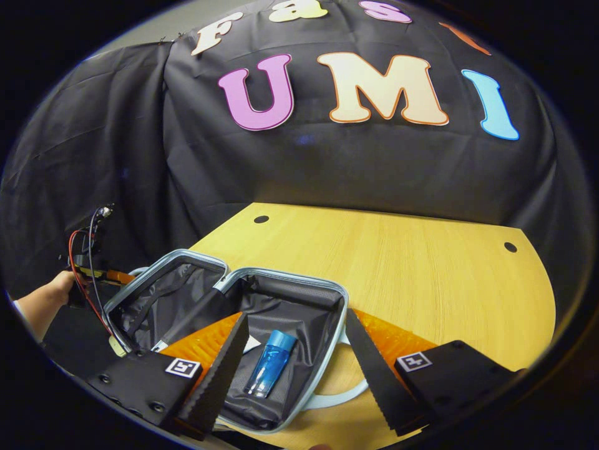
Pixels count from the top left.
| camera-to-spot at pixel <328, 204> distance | 711 millimeters |
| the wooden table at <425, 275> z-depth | 395 millimeters |
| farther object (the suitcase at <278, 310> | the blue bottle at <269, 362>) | the suitcase |
